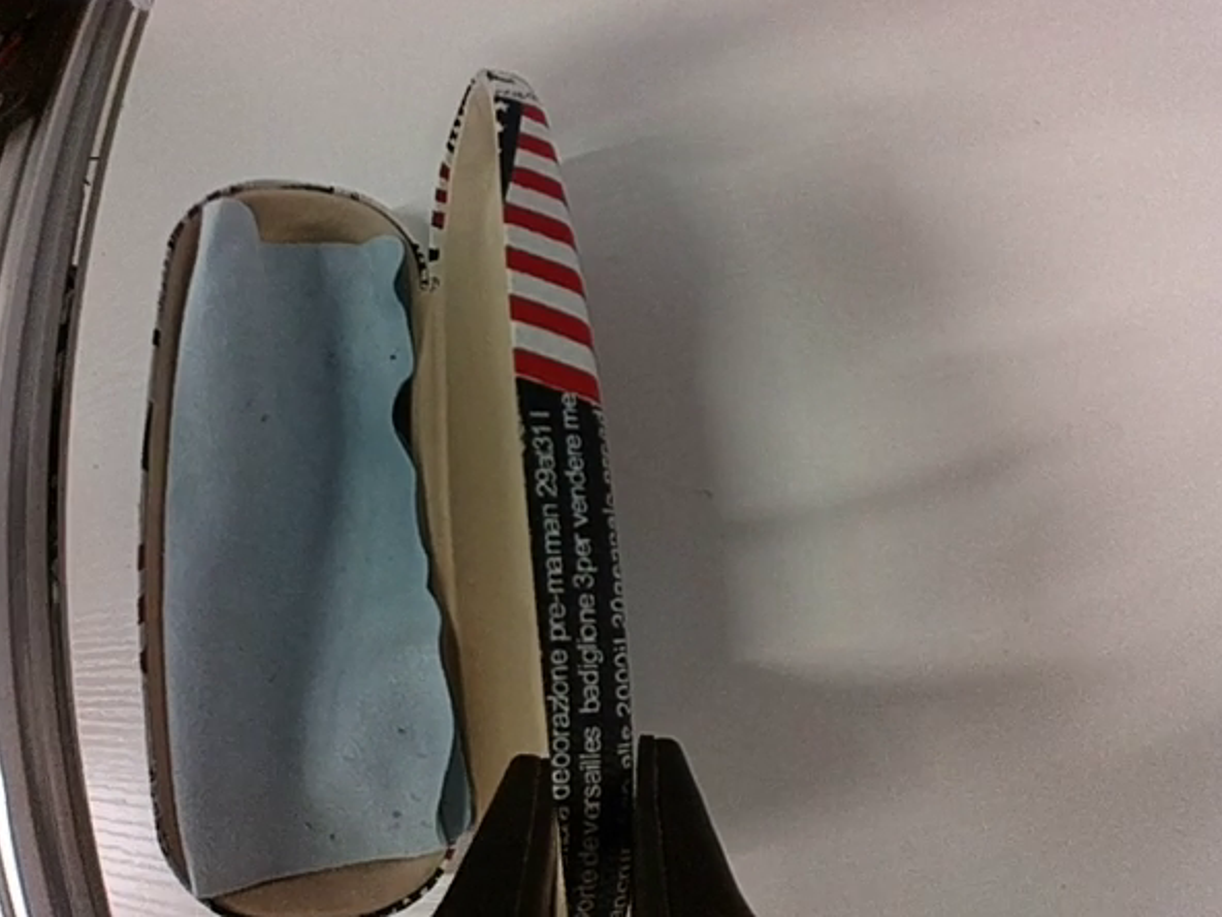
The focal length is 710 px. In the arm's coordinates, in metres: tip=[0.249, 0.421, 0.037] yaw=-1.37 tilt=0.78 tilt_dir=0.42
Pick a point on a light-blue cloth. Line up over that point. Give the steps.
Light-blue cloth: pixel (312, 730)
Going straight down, the gripper lands at: (575, 784)
Offset right in the image ≈ -0.055 m
Offset up in the image ≈ 0.003 m
Image right, in the arm's axes = (cos(yaw), sin(yaw)) = (cos(-1.37), sin(-1.37)) = (0.199, -0.980)
Image up, in the arm's axes = (-sin(yaw), cos(yaw)) = (0.980, 0.199)
Move = offset right · image right + offset up · image up = -0.055 · (0.199, -0.980) + 0.003 · (0.980, 0.199) = (-0.008, 0.054) m
New position = tip + move = (0.249, 0.421) + (-0.008, 0.054) = (0.241, 0.475) m
Length of the move = √((-0.008)² + 0.054²) = 0.055 m
Lined up before moving (within 0.02 m)? 0.055 ≥ 0.02, so no
